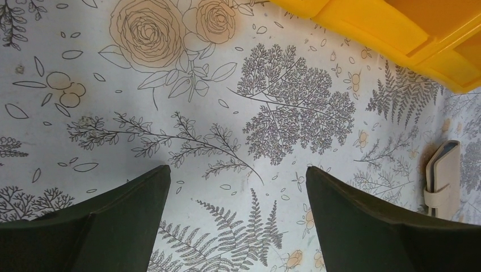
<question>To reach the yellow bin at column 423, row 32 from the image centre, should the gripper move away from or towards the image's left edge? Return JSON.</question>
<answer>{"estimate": "away from"}</answer>
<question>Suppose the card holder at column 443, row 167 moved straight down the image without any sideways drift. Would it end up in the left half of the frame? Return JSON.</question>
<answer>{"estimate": "no"}</answer>
